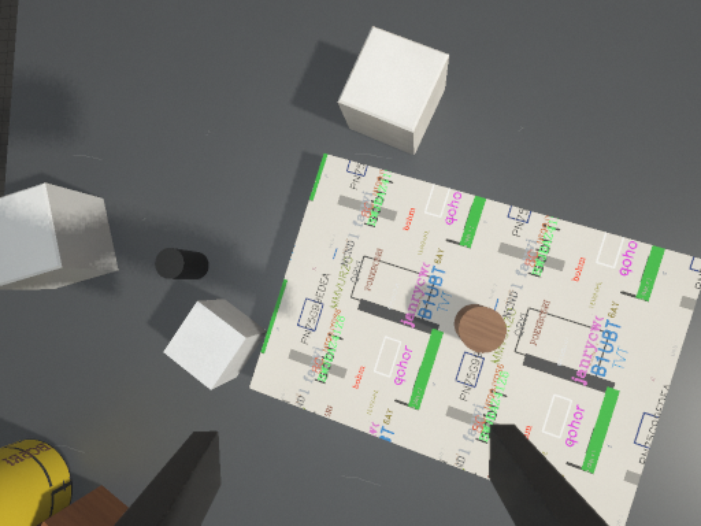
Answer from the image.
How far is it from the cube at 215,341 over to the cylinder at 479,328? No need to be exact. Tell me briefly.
Looks like 121 mm.

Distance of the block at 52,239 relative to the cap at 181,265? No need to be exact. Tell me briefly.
My estimate is 61 mm.

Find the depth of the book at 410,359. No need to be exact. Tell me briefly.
Maybe 212 mm.

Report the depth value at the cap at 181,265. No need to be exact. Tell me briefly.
Roughly 221 mm from the viewpoint.

